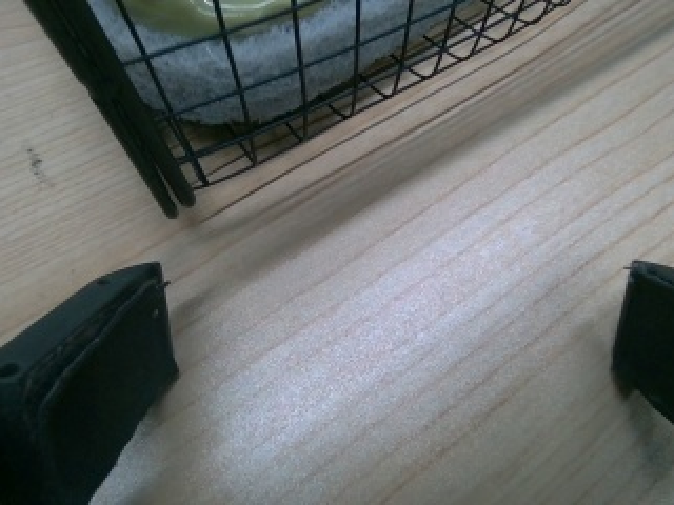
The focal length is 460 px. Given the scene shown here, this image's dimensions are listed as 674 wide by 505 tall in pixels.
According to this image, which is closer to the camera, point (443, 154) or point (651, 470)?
point (651, 470)

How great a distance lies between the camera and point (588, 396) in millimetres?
92

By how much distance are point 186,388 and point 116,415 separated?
2.7 centimetres

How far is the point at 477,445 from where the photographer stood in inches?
3.50

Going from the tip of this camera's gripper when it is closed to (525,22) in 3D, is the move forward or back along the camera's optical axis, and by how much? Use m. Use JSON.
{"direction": "forward", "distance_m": 0.029}

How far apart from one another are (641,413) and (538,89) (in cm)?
8.9

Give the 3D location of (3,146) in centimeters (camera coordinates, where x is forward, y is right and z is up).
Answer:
(12.4, -9.0, 2.9)

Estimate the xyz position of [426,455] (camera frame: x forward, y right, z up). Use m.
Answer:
(0.088, 0.017, -0.039)

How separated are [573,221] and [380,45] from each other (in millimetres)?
66

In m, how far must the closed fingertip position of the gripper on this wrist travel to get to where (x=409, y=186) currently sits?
0.026

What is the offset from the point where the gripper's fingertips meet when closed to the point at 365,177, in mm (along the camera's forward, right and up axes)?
(4, -4, 27)

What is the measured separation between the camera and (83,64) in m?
0.066

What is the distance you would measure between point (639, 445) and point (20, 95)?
0.177m

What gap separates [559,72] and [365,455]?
0.120 meters

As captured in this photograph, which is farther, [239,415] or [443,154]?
[443,154]

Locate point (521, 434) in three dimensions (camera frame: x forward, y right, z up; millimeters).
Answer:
(90, 36, -36)

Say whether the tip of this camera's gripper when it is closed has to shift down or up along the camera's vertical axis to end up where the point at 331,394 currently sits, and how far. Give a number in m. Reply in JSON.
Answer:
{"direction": "down", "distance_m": 0.022}

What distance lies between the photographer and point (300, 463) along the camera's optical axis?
0.289 feet

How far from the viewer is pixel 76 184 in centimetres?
11.8

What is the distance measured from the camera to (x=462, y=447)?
8.9 cm

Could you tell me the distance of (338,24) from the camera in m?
0.109

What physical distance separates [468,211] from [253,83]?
0.194ft

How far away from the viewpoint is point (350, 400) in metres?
0.093

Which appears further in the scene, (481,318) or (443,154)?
(443,154)

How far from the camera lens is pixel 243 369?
0.096 meters
